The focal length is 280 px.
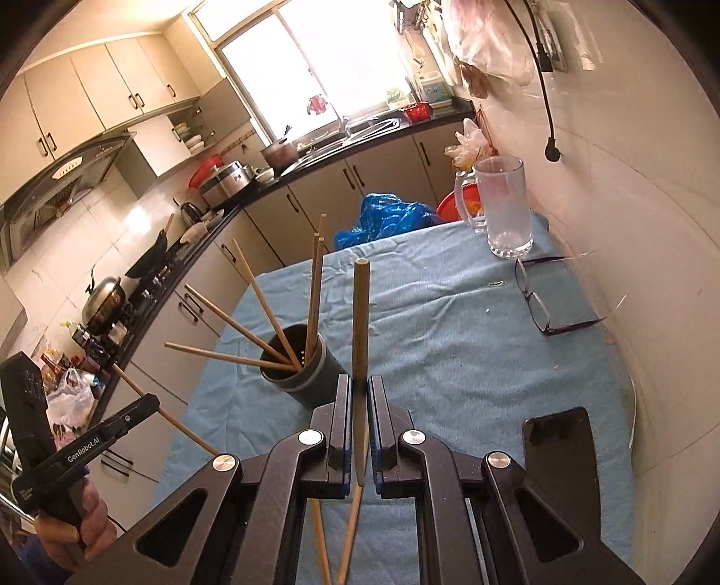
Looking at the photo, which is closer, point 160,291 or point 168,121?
point 160,291

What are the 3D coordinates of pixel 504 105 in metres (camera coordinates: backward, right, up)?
(-0.578, 0.457, 0.629)

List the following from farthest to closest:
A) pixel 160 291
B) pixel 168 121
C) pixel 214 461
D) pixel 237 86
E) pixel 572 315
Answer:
pixel 237 86
pixel 168 121
pixel 160 291
pixel 572 315
pixel 214 461

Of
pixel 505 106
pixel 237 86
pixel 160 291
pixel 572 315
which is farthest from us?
pixel 237 86

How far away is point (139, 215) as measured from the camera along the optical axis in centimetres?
130.4

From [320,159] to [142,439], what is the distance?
1.57 metres

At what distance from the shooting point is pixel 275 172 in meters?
1.64

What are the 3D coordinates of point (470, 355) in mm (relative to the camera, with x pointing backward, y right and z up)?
(-316, 142, -54)

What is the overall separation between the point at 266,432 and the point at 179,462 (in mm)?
215

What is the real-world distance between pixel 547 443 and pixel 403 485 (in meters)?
0.23

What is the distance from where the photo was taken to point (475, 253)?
0.43 m

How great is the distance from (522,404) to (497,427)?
3.7cm

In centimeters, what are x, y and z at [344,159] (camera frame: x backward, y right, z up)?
(-126.3, -5.2, 77.3)

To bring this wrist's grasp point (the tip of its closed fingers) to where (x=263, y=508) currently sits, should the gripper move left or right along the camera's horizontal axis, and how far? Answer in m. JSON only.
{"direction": "left", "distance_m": 0.023}

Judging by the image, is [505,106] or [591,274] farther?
[505,106]

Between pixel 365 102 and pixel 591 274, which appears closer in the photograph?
pixel 591 274

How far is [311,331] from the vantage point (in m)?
0.28

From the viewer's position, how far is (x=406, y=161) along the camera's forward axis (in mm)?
1219

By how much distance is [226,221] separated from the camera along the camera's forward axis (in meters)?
1.41

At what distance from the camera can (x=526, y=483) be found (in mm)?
52

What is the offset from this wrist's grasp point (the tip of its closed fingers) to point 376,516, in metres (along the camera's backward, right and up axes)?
(-0.099, 0.021, -0.176)

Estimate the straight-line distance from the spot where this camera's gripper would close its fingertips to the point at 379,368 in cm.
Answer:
24.0

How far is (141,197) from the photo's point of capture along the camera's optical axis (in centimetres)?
131.4

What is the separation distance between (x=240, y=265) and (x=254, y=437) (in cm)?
130.1

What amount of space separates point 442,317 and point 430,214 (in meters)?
0.48

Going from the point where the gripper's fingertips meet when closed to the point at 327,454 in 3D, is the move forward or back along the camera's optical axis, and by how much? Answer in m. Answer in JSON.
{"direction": "back", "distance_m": 0.053}

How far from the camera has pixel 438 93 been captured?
1194 millimetres
